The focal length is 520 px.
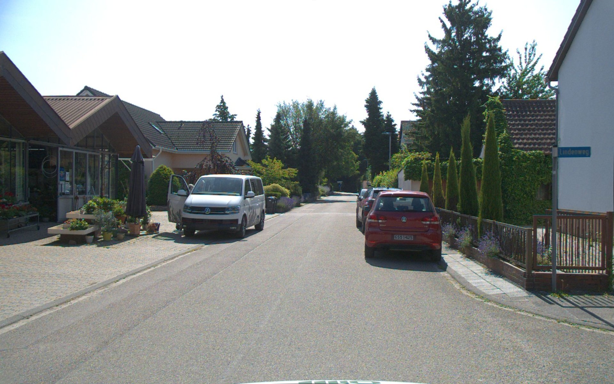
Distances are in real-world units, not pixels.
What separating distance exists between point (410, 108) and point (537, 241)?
2062 inches

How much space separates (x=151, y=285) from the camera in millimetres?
8589

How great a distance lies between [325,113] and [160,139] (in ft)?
88.0

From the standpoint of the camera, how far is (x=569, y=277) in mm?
8046

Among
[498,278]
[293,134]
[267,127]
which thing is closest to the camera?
[498,278]

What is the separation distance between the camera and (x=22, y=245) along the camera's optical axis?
13576 mm

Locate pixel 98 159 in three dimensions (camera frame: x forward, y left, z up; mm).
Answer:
(20940, 8659, 1123)

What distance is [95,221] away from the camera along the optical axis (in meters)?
14.9

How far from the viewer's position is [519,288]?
323 inches

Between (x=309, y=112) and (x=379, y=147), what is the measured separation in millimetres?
9093

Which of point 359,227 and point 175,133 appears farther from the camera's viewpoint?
point 175,133

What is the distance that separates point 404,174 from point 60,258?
1861cm

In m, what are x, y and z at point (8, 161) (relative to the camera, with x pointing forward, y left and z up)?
(16.65, 9.80, 0.83)

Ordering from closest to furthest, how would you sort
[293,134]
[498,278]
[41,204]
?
1. [498,278]
2. [41,204]
3. [293,134]

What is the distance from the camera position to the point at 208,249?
13.4 meters

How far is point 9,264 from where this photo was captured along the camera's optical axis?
35.2 feet

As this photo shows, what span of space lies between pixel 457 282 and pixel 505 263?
0.99 metres

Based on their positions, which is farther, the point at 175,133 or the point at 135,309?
the point at 175,133

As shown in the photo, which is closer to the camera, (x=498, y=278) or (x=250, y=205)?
(x=498, y=278)

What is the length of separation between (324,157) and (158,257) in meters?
49.3

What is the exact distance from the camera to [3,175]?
16.4 metres

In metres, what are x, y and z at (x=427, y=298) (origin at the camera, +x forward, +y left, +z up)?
(7.61, -1.70, -1.54)

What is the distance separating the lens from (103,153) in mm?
21533
